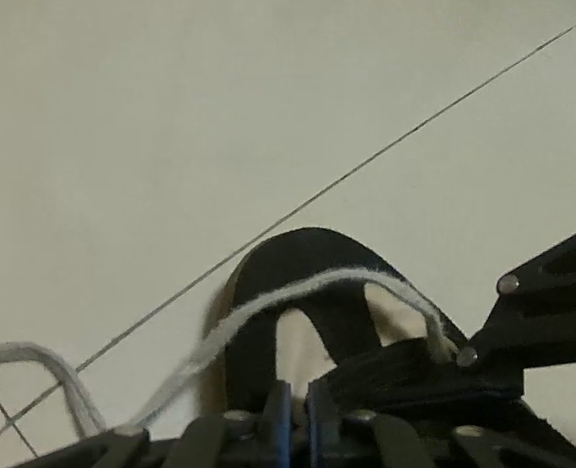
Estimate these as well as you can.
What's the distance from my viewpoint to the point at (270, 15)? Looks like 36.9 cm.
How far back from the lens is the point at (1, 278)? Somewhere near 19.3 cm.
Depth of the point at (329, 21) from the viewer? About 38.8 cm from the camera.
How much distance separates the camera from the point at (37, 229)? Approximately 21.1 cm.
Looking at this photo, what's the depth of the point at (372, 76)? It's roughly 35.3 cm from the lens.
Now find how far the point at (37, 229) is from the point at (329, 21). roughly 28.9 cm
